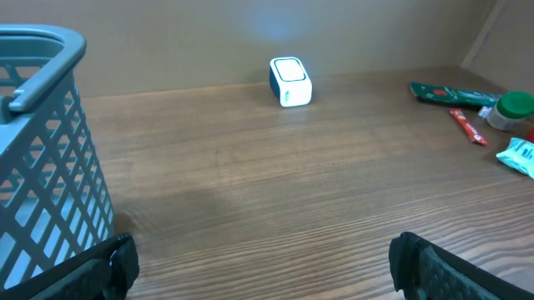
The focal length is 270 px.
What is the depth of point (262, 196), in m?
0.481
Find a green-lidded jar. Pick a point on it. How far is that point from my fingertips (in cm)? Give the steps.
Where the fingertips would meet: pixel (265, 246), depth ≈ 9.5 cm
Green-lidded jar: pixel (512, 109), depth ≈ 63.0 cm
Ahead = object depth − fingertip depth = 63.0 − 9.5 = 53.5 cm
Right of the fingertips ≈ 57.5 cm
Down from the fingertips ≈ -13.1 cm
Total distance = √(ahead² + right² + down²) = √(53.5² + 57.5² + (-13.1)²) = 79.6 cm
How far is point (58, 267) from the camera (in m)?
0.067
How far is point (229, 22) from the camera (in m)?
0.675
